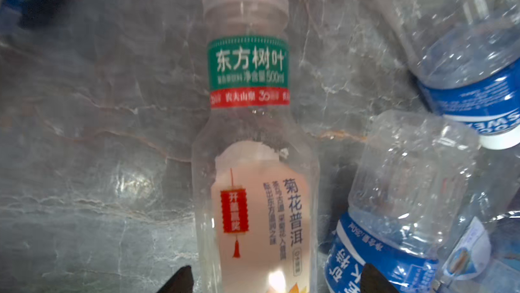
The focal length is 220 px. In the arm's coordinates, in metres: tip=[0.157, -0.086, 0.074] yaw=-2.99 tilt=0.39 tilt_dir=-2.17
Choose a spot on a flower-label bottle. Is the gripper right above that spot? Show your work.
Flower-label bottle: at (258, 229)
Going straight down, the gripper lands at: (276, 275)
Error right in the picture: about -0.008 m
Error up in the picture: about 0.022 m
Picture right, in the arm's axes = (cos(yaw), sin(yaw)) = (cos(-2.99), sin(-2.99)) = (-0.989, -0.151)
Picture up, in the arm's axes = (-sin(yaw), cos(yaw)) = (0.151, -0.989)
Move = error right * picture right + error up * picture up = -0.008 * (-0.989, -0.151) + 0.022 * (0.151, -0.989) = (0.011, -0.021) m
Goal = tip + move = (0.157, -0.086) + (0.011, -0.021) = (0.168, -0.107) m
Length of the move = sqrt(0.011^2 + (-0.021)^2) = 0.024 m
Lined up (within 0.02 m)? 0.024 >= 0.02, so no
